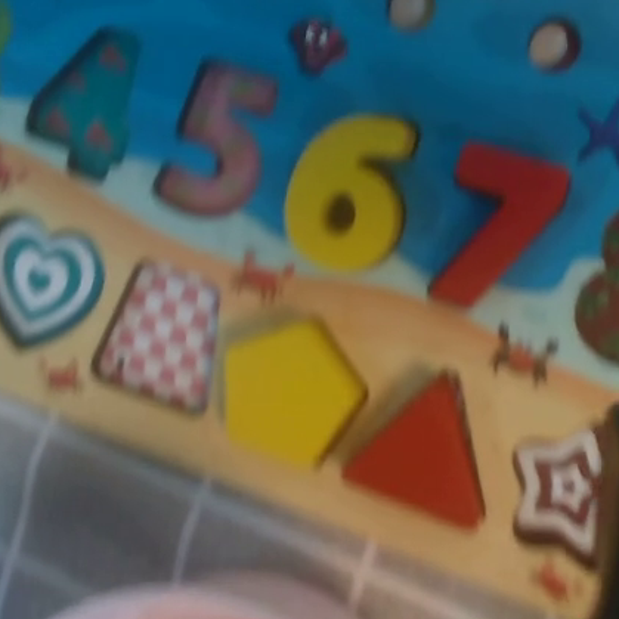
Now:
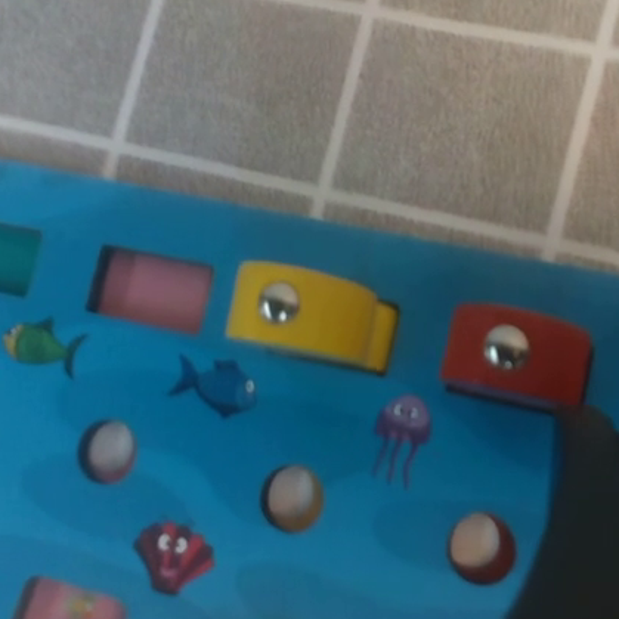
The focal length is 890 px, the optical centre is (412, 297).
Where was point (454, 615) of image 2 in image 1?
[528, 93]
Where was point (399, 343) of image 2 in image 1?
out of view
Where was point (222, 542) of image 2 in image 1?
[354, 36]
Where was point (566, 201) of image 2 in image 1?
out of view
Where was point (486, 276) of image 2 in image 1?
out of view
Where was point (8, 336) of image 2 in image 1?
out of view
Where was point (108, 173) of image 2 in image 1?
out of view
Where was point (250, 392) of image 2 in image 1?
out of view
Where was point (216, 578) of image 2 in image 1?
[348, 62]
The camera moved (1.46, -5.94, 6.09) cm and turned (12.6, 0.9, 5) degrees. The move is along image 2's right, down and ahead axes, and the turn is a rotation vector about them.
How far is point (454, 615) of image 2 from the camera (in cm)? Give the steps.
Match in image 1: (528, 93)
Lens distortion: small
With the camera's turn undone = (528, 93) rotated by (-12.6, -0.9, -5) degrees = (502, 284)
Parallax in y = 284 − 615 = -331 px
Pixels from centre = 284 − 297 = -13 px
Depth = (focal length × move down − pixels from centre × move ahead) / parallax = (890 × (-5.94) − (-13) × 6.09) / (-331) = (-5286.6 − (-79.17)) / (-331) = -5207.43 / (-331) = 15.7 cm
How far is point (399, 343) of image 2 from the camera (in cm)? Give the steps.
Match in image 1: out of view, so can't triangulate
Estimated depth ≈ 16.8 cm
